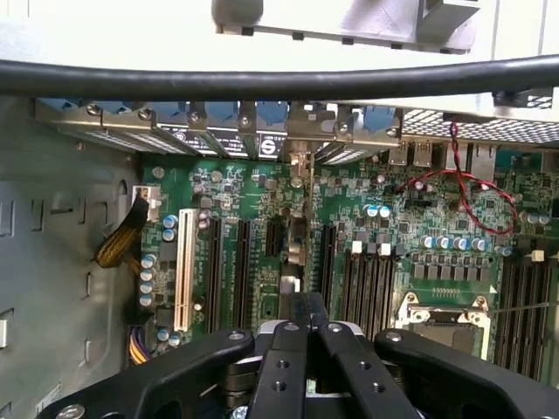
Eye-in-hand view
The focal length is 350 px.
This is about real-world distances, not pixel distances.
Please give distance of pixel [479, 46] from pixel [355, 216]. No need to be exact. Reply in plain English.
Pixel [355, 216] lies at a distance from pixel [479, 46] of about 18 centimeters.
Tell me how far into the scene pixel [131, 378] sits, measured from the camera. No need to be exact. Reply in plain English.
Pixel [131, 378] appears at a camera distance of 8 centimeters.
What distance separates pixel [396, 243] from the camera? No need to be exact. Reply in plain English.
Pixel [396, 243] appears at a camera distance of 26 centimeters.
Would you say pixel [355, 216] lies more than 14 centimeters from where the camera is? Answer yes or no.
Yes
